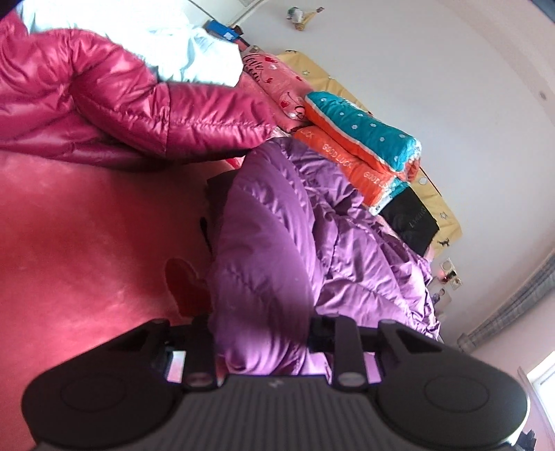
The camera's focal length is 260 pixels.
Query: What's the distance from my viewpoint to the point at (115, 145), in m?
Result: 0.170 metres
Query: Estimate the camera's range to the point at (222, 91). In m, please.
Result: 0.169 metres
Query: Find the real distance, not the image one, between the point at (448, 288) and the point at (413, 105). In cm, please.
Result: 133.1 centimetres
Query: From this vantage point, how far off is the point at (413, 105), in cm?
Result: 146.0 centimetres
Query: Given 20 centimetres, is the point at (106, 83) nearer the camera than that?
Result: yes
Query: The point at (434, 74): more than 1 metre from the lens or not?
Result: yes
